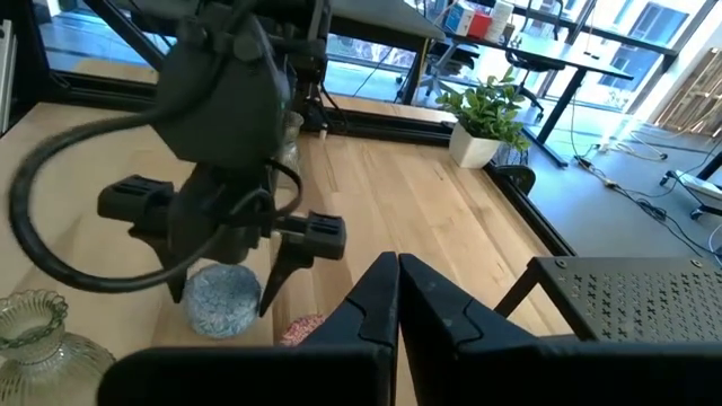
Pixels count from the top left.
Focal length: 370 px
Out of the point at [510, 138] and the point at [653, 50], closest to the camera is the point at [510, 138].
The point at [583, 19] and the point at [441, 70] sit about 1.92 meters from each other.
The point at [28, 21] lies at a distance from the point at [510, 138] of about 0.73 meters.
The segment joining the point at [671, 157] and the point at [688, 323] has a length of 4.81 meters.
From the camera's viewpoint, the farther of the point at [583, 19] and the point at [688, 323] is the point at [583, 19].
